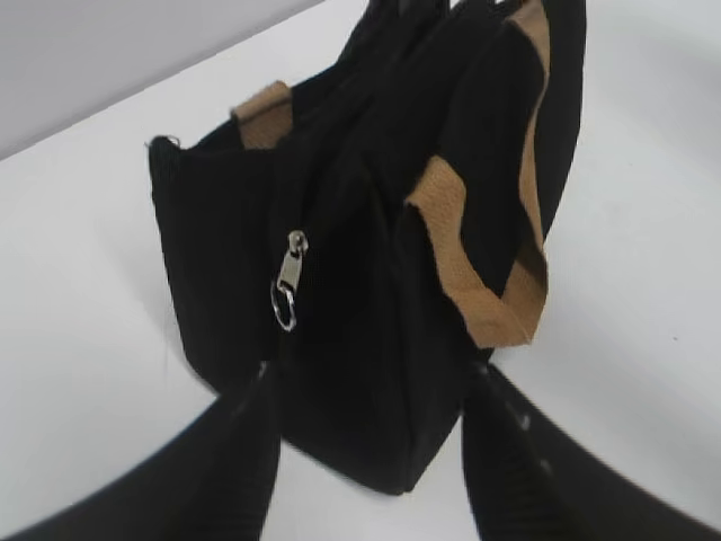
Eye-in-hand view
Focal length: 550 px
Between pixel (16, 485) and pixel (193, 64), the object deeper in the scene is pixel (193, 64).
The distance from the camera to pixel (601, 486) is 7.4cm.
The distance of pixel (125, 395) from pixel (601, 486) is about 30.1cm.
